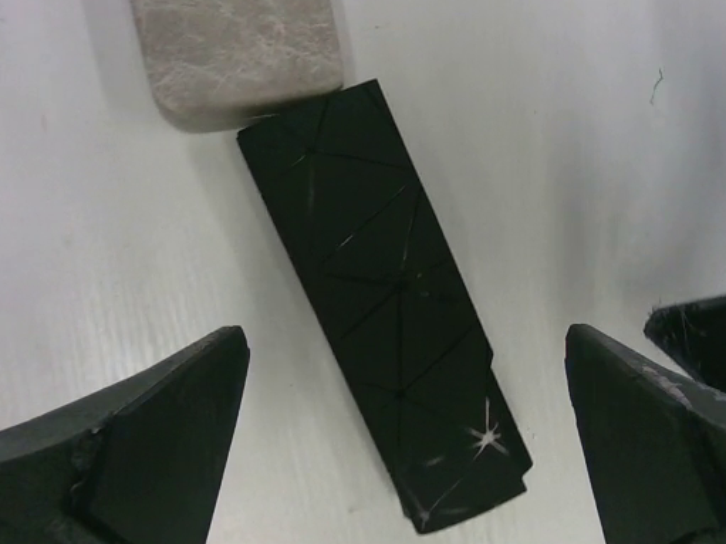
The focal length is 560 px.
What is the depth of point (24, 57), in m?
0.201
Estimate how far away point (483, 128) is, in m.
0.238
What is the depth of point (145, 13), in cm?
17.9
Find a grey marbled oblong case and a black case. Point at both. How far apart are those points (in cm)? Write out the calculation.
Grey marbled oblong case: pixel (235, 29), depth ≈ 18.5 cm
Black case: pixel (377, 313), depth ≈ 19.7 cm
Gap in the image plane ≈ 10.7 cm
Depth gap = 19.7 - 18.5 = 1.2 cm
Total distance = √(gap in the image plane² + depth gap²) = √(10.7² + 1.2²) = 10.8 cm
